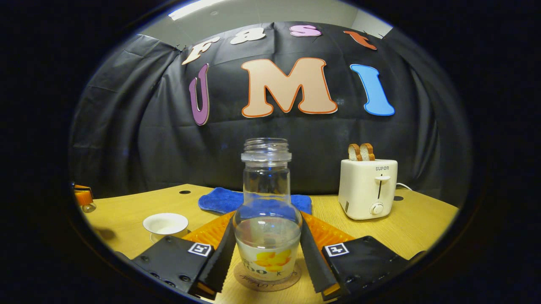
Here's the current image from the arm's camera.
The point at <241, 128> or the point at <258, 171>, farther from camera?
point at <241, 128>
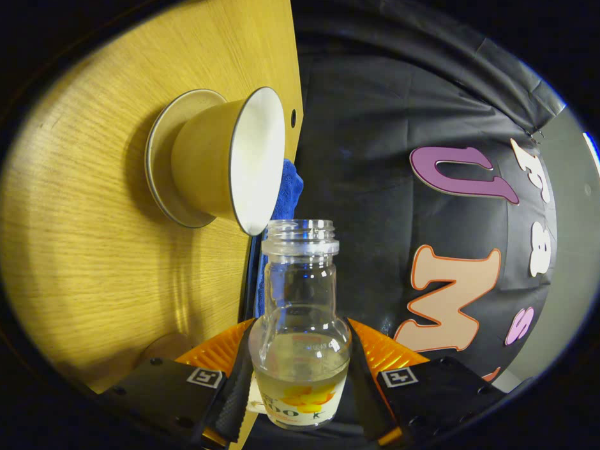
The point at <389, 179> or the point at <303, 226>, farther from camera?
point at <389, 179>
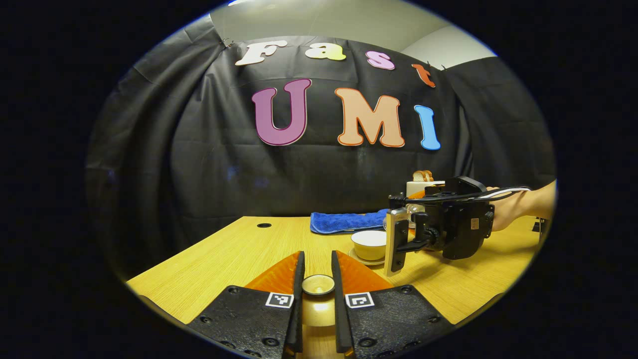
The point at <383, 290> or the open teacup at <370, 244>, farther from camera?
open teacup at <370, 244>
